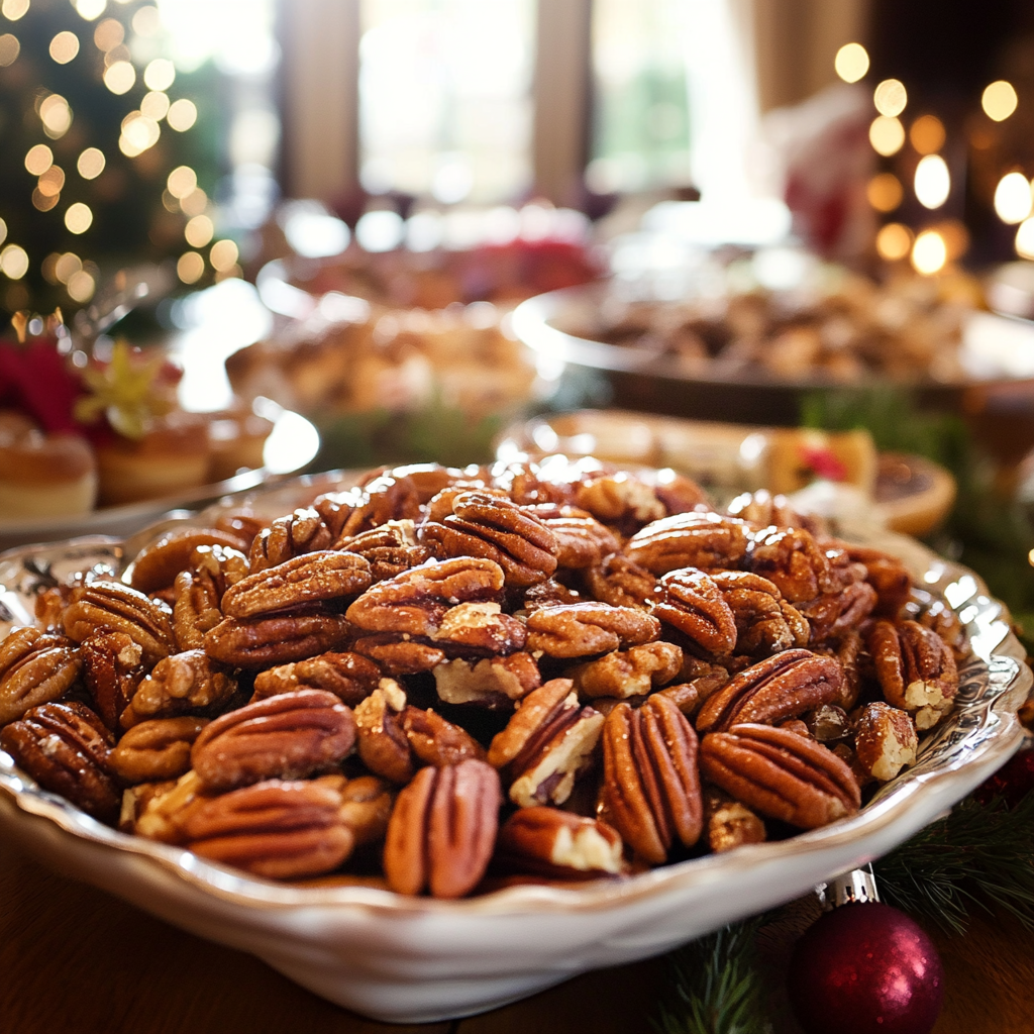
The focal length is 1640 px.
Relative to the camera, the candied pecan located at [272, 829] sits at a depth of 30 cm.
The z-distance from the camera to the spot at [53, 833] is 30 cm.
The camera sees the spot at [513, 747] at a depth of 32 cm.
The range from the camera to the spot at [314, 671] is 33 cm.
